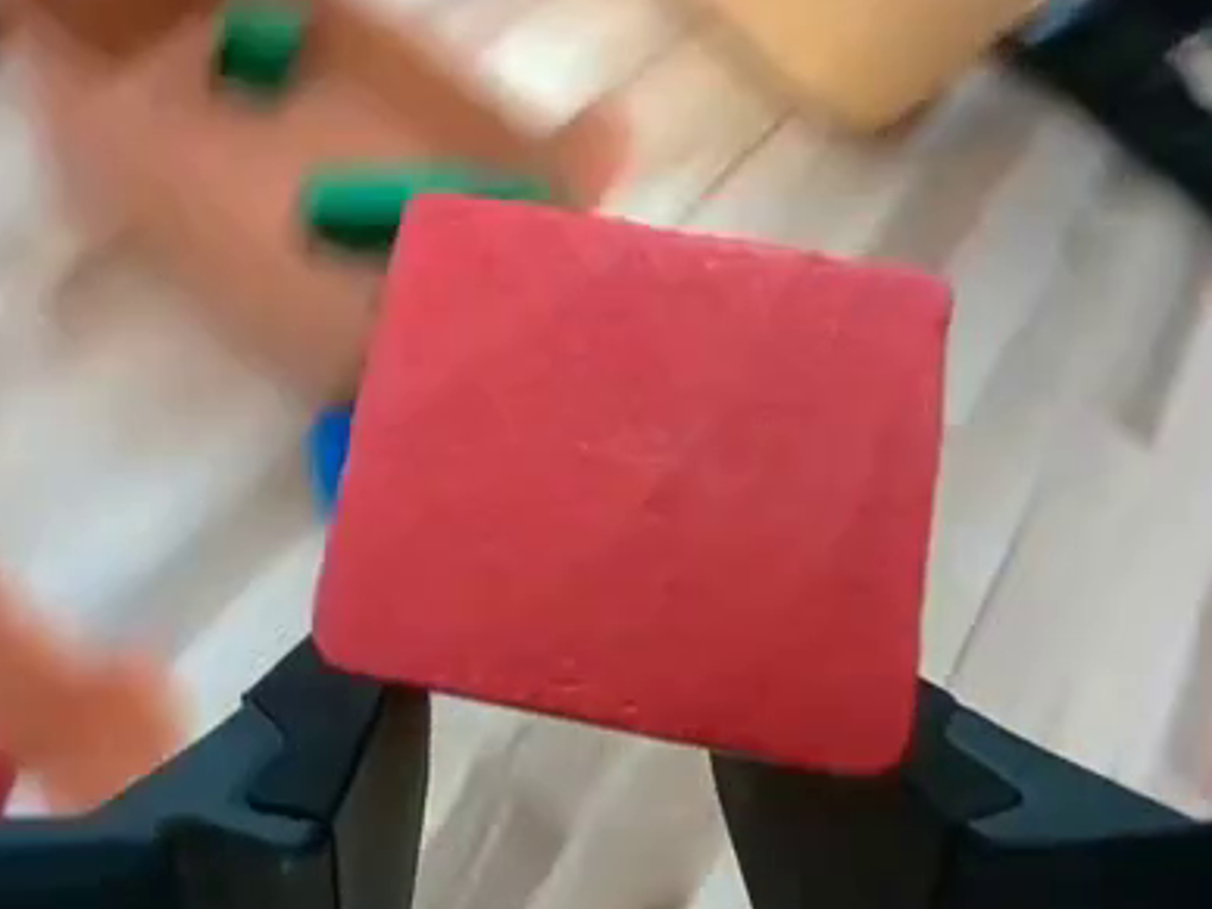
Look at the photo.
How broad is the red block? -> about 4.0 centimeters
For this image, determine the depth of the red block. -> about 6.9 centimeters
